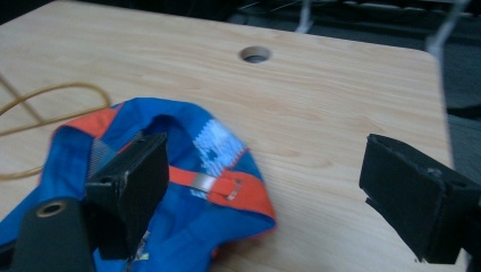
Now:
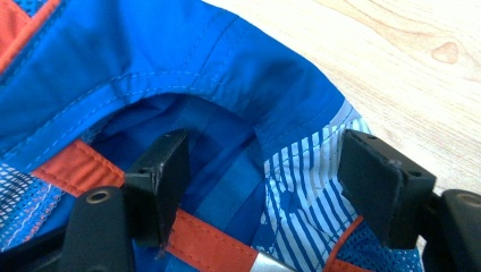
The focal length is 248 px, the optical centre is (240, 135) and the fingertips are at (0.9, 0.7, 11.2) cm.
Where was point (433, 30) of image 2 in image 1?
[267, 100]
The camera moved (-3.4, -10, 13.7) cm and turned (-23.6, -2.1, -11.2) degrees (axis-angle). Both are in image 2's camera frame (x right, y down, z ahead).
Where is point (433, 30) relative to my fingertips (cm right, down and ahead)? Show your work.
In image 1: (267, 100)
Lens distortion: small
Without the rotation = (267, 100) rotated by (23.6, 2.1, 11.2) degrees = (300, -9)
Parallax in x = 300 - 433 = -133 px
Pixels from centre = 300 - 240 = 60 px
Depth = (focal length * move right - pixels from centre * move ahead) / parallax = (248 * (-3.4) - 60 * 13.7) / (-133) = (-843.2 - 822) / (-133) = -1665.2 / (-133) = 12.5 cm
Right of the camera: about 9.9 cm
Down from the camera: about -5.4 cm
Offset = (right, down, depth) - fingertips = (9.9, -5.4, 12.5) - (0.9, 0.7, 11.2) = (9.0, -6.1, 1.3) cm
Would the fingertips close on that exact spot? no
